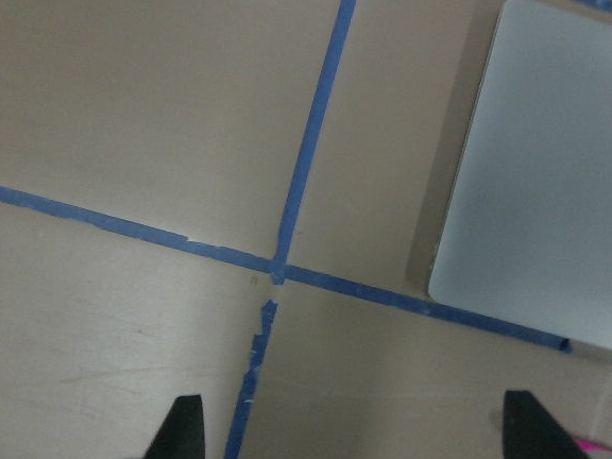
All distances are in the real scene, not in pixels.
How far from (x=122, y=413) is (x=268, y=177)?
7.37 inches

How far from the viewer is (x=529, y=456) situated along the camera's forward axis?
0.418 ft

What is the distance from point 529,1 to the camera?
13.11 inches

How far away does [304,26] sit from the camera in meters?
0.336

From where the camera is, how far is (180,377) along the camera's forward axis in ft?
1.098

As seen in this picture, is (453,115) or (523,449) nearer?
(523,449)

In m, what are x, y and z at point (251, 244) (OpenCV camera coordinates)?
(-0.037, 0.010, 0.336)

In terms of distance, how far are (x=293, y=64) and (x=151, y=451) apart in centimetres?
27.7

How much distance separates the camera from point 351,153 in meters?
0.337

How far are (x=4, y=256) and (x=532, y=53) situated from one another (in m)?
0.381

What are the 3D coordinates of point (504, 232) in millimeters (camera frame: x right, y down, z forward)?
(133, 2, 330)

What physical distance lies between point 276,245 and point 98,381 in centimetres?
15.1

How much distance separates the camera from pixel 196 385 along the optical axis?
33.5 centimetres

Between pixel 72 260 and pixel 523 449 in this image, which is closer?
pixel 523 449

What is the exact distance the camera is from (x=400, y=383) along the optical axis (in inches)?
13.25

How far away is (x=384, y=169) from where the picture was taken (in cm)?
33.8

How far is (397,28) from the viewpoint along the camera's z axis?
1.108ft

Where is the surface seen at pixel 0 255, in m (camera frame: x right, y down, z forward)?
(-0.205, 0.017, 0.332)

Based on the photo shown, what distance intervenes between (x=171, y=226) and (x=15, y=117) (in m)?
0.128

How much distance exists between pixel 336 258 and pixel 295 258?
1.09 inches

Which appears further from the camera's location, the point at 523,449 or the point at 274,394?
the point at 274,394
